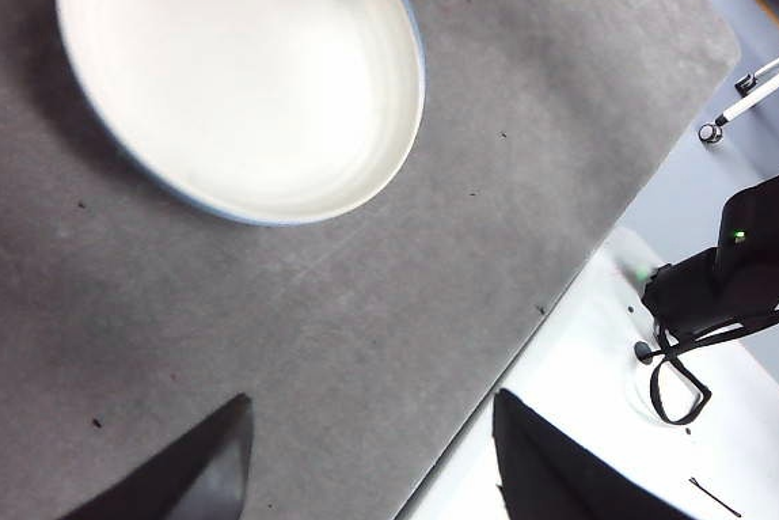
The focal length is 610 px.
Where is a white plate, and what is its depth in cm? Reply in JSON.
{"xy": [254, 71], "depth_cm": 38.4}
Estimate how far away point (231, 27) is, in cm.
38.0
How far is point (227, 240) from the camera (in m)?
0.378
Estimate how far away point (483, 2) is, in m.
0.605
